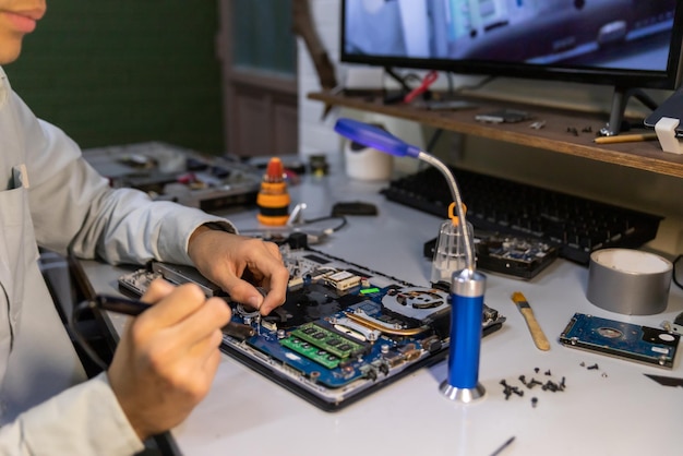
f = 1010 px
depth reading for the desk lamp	81 centimetres
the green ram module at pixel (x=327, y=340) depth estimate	87 centimetres
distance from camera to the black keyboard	118 centimetres
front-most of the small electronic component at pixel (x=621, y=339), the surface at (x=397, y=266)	the small electronic component at pixel (x=621, y=339)
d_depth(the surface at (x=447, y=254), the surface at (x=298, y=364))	17 centimetres
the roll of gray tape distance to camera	96 centimetres
